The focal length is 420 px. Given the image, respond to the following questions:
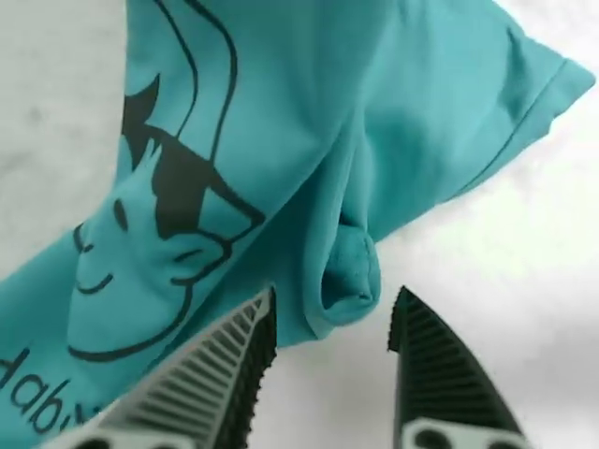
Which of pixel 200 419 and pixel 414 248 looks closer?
pixel 200 419

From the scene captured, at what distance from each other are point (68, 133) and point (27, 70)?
29 mm

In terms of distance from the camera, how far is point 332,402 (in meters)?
0.187

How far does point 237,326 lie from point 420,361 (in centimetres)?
4.6

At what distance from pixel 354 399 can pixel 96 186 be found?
0.143 m

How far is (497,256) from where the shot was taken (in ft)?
0.579

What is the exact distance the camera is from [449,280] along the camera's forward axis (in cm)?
17.8

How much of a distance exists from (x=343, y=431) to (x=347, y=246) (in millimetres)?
90

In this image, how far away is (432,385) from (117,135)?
15.0 cm

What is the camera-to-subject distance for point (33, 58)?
170 millimetres

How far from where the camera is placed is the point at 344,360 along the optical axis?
18.5cm

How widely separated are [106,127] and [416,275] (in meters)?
0.142

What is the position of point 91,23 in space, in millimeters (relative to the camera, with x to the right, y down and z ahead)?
(-83, -79, 167)

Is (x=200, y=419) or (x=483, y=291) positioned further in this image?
(x=483, y=291)

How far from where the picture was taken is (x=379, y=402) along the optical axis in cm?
18.7

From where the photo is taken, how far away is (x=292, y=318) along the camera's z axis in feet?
0.540

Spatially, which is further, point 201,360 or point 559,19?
point 559,19

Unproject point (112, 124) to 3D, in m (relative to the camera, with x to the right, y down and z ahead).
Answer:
(-0.076, -0.041, 0.172)

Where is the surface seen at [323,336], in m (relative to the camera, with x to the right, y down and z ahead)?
(0.010, 0.047, 0.179)

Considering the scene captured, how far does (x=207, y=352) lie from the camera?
9.9cm

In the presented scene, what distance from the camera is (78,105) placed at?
0.564 ft
